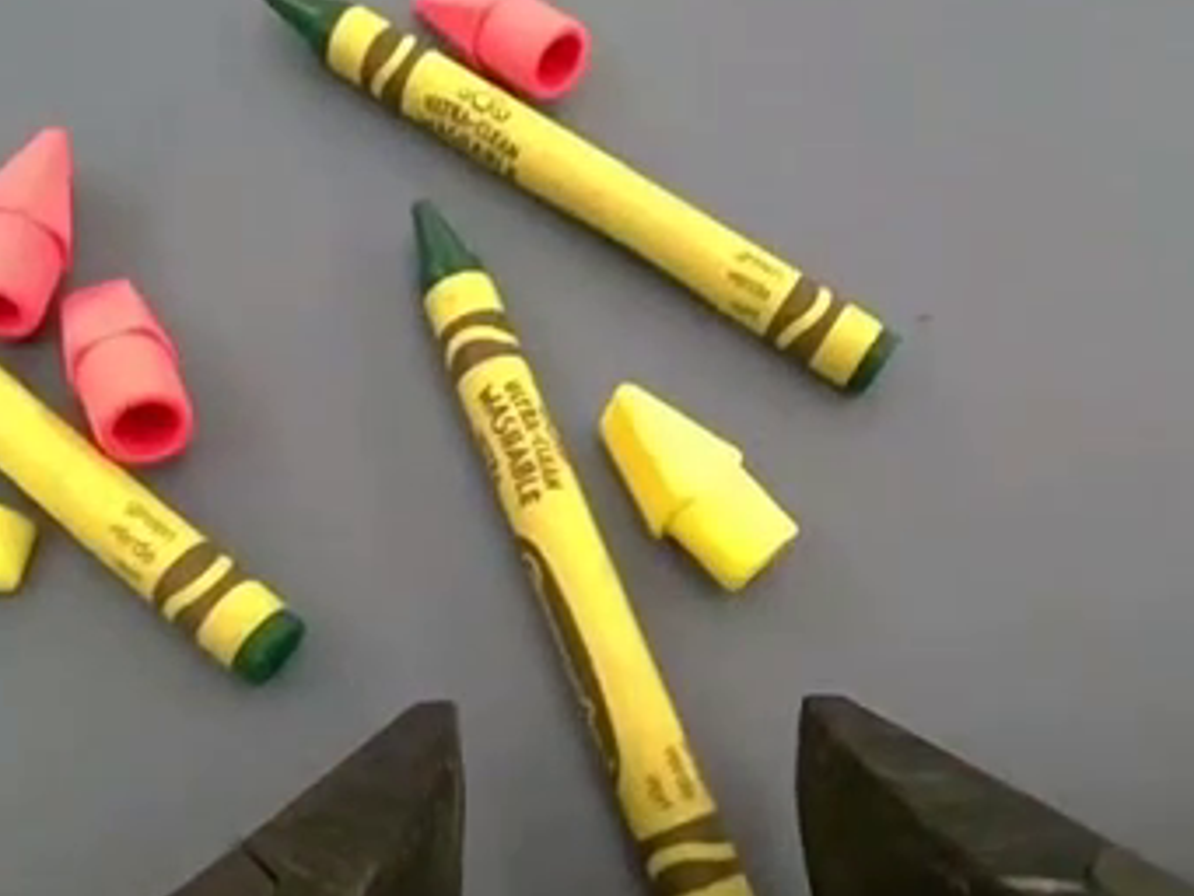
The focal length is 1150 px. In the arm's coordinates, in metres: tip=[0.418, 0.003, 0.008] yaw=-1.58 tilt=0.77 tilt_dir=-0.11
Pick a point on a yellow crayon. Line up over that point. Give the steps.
Yellow crayon: at (688, 855)
Where the gripper would land: (622, 792)
Gap right in the image ≈ 0.006 m
Gap up in the image ≈ -0.006 m
Image right, in the arm's axes = (cos(yaw), sin(yaw)) = (cos(-1.58), sin(-1.58)) = (-0.009, -1.000)
Image up, in the arm's axes = (-sin(yaw), cos(yaw)) = (1.000, -0.009)
Move = gap right × image right + gap up × image up = 0.006 × (-0.009, -1.000) + (-0.006) × (1.000, -0.009) = (-0.006, -0.006) m
Target = tip + move = (0.418, 0.003) + (-0.006, -0.006) = (0.412, -0.003) m
Distance to move = √((-0.006)² + (-0.006)²) = 0.008 m
Already lined up (within 0.02 m)? 0.008 < 0.02, so yes
